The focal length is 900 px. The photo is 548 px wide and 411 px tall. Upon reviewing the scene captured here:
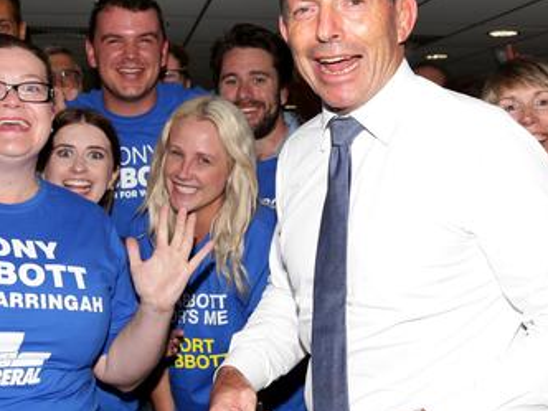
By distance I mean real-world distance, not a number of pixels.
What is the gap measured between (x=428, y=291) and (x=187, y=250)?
2.01 feet

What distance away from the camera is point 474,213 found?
1.44m

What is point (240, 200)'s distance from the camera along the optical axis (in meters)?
2.63

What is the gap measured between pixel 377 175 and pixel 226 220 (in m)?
1.10

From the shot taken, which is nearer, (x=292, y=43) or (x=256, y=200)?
(x=292, y=43)

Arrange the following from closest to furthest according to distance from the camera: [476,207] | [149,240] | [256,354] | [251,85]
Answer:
1. [476,207]
2. [256,354]
3. [149,240]
4. [251,85]

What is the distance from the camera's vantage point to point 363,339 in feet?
4.99

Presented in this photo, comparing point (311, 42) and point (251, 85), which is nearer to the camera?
point (311, 42)

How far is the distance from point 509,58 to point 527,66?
24 centimetres

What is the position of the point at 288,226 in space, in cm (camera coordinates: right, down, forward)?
(3, 4, 179)

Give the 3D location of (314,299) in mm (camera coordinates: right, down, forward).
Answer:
(70, 165, 1592)

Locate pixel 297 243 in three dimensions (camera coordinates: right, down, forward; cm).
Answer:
(4, 7, 173)

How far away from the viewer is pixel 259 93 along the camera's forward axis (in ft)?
11.3

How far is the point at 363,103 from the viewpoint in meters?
1.61

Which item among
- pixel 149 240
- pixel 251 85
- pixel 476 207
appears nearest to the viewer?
pixel 476 207

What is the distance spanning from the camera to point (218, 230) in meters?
2.59

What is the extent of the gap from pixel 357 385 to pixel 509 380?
0.86 ft

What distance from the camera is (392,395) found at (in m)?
1.49

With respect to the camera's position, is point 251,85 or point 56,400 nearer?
point 56,400

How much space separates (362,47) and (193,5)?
19.4 ft

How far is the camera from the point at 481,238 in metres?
1.44

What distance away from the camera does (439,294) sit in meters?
1.47

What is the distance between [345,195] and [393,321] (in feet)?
0.76
